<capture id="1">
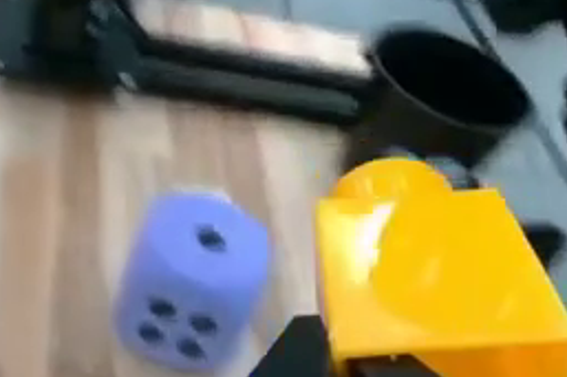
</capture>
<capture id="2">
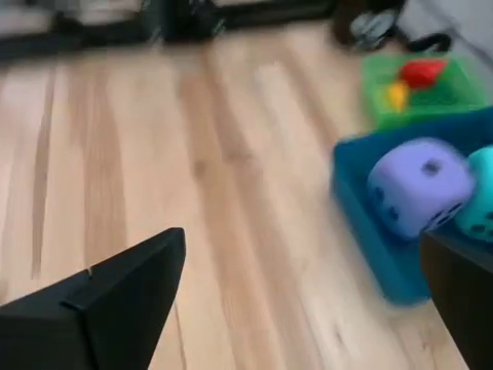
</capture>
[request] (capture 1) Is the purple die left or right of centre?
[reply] left
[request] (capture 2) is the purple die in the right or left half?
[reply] right
